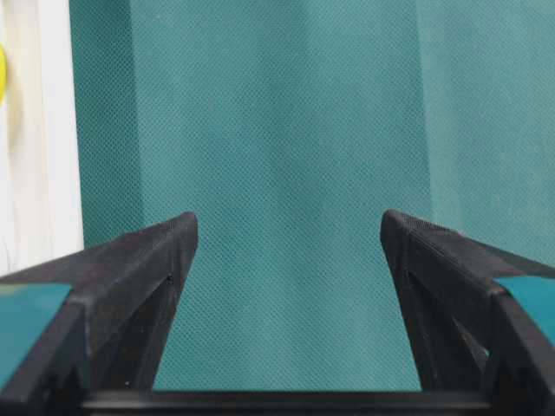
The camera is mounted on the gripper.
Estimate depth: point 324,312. 217 millimeters
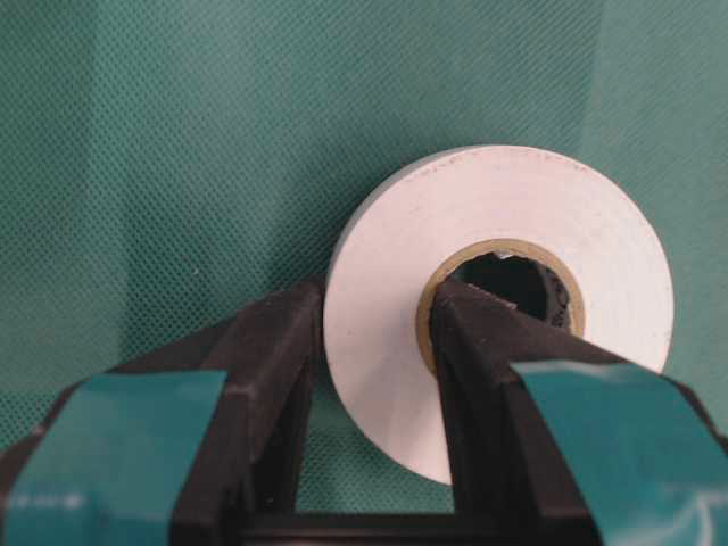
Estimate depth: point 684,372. 182 millimeters
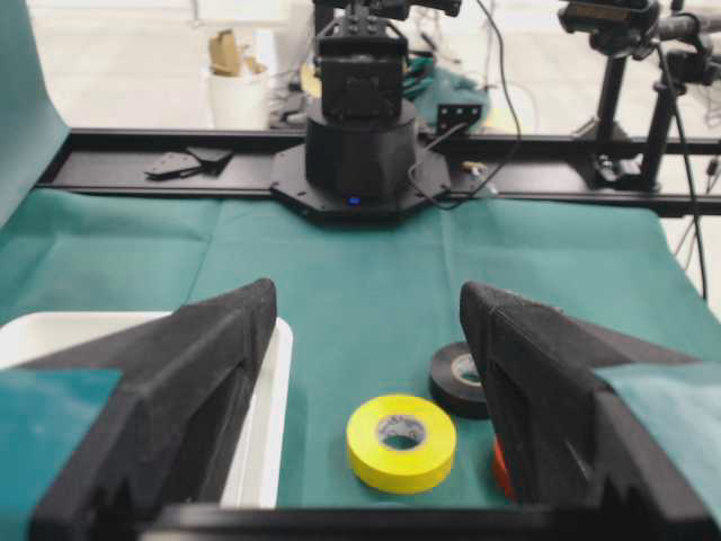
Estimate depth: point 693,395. 92 millimeters
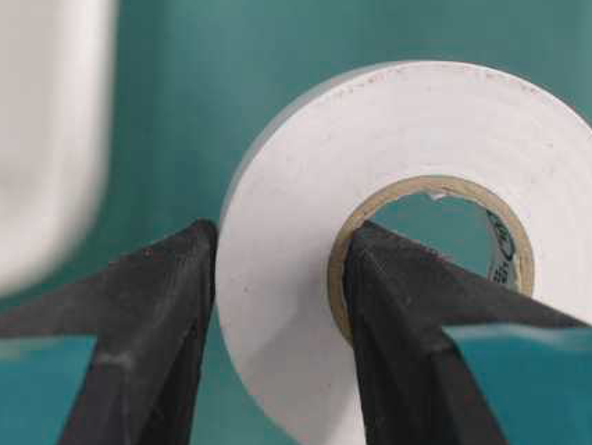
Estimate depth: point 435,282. 109 millimeters
